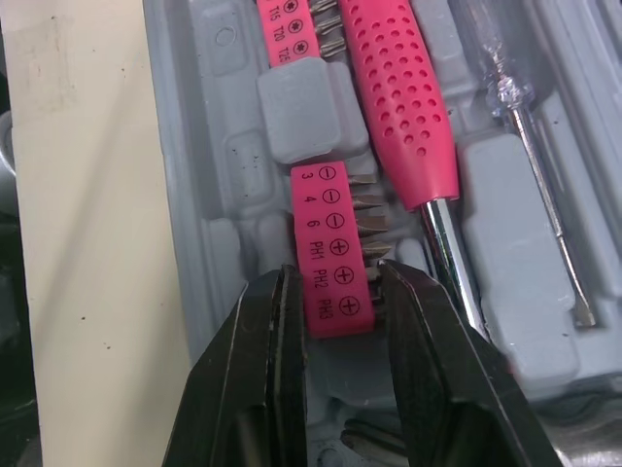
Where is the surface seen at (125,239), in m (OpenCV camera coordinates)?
(-0.067, 0.003, 0.135)

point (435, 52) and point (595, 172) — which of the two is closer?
point (595, 172)

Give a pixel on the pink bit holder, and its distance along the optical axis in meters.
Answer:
[327, 243], 0.102 meters

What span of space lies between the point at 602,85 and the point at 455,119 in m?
0.036

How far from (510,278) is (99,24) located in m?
0.179

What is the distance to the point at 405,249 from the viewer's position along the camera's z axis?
10.6 cm

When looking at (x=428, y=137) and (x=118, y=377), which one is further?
(x=118, y=377)

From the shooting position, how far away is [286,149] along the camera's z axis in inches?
4.32

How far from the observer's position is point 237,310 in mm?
72

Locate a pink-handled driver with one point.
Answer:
(404, 98)

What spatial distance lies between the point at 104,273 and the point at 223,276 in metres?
0.054

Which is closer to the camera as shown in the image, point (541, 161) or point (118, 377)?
point (541, 161)

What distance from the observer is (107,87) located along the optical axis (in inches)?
5.88

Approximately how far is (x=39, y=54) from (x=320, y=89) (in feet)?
0.430

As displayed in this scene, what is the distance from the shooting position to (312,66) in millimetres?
113

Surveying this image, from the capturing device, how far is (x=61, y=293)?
0.446 ft

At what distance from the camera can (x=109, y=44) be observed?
0.153 meters

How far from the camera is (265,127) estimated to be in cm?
12.3

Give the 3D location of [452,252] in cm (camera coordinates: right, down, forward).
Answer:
(3.6, 0.6, 10.1)
